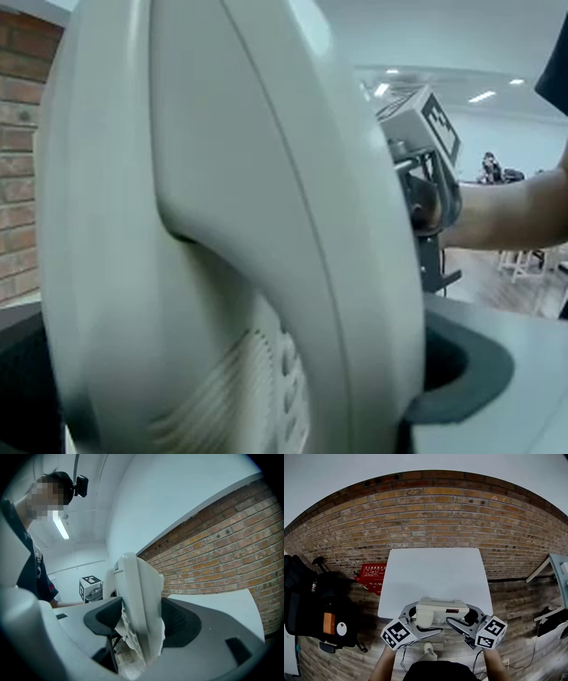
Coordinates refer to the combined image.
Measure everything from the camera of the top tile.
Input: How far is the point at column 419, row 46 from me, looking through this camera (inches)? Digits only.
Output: 94.7
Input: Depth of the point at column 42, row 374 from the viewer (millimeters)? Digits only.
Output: 75
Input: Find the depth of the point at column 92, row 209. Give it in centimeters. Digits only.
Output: 6.1
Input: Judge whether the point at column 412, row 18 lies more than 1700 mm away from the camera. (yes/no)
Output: Yes.
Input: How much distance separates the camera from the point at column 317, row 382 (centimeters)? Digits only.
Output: 8.1
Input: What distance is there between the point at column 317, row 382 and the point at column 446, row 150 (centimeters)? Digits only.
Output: 18.3
